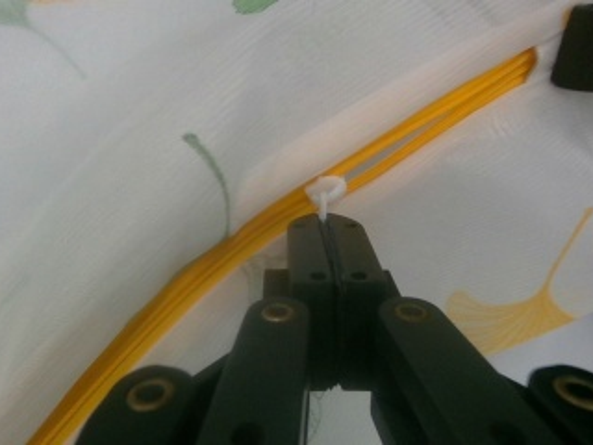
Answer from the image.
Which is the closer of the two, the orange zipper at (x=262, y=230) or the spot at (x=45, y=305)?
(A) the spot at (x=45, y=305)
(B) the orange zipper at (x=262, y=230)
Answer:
(A) the spot at (x=45, y=305)
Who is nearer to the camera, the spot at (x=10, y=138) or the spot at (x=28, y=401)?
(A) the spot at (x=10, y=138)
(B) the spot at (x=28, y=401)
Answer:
(B) the spot at (x=28, y=401)
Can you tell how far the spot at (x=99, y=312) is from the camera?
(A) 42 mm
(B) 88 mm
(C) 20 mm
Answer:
(B) 88 mm
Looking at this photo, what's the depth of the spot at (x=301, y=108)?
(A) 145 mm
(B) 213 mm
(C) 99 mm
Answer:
(C) 99 mm
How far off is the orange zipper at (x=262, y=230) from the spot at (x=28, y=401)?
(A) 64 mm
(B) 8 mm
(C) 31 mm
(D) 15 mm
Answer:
(A) 64 mm
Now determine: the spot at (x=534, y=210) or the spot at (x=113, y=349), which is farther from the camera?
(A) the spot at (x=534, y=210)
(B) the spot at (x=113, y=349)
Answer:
(A) the spot at (x=534, y=210)
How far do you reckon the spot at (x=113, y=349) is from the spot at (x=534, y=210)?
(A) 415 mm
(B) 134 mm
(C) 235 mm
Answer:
(B) 134 mm
